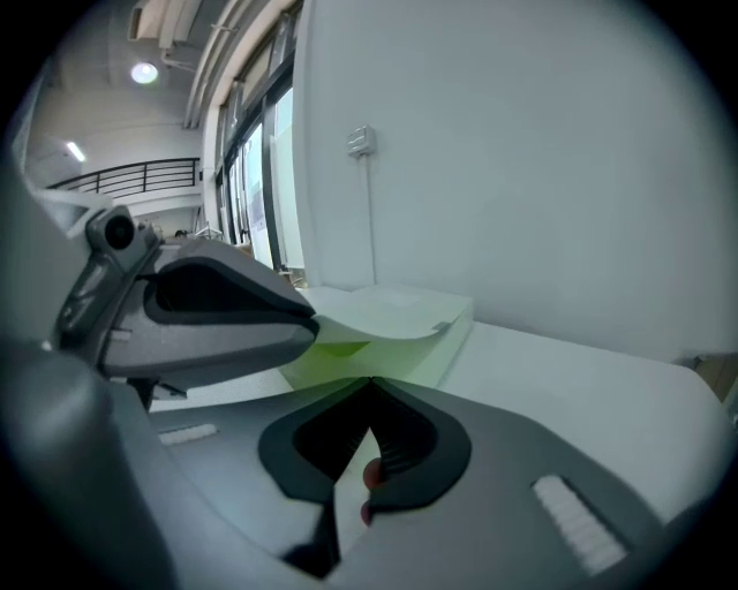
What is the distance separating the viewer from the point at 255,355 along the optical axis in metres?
0.063

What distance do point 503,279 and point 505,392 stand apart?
11.04 inches

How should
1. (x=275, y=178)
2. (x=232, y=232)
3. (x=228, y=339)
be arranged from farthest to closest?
(x=232, y=232) > (x=275, y=178) > (x=228, y=339)

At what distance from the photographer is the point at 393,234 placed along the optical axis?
50.0 cm

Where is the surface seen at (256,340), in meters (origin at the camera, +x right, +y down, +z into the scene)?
(-0.049, 0.021, 0.065)

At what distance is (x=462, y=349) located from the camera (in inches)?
10.62

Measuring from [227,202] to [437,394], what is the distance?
372.1cm

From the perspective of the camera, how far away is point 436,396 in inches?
3.09

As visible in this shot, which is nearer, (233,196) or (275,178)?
(275,178)

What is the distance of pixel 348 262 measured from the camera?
0.635m

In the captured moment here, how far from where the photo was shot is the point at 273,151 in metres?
1.246

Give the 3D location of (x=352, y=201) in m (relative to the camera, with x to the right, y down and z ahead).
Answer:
(-0.066, -0.309, 0.549)

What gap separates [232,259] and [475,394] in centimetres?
27.5

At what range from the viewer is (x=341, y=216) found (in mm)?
593

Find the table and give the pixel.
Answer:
(577, 369)

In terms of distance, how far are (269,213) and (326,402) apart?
72.49 inches

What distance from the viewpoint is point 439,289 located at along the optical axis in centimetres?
46.1

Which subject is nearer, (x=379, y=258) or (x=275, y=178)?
(x=379, y=258)
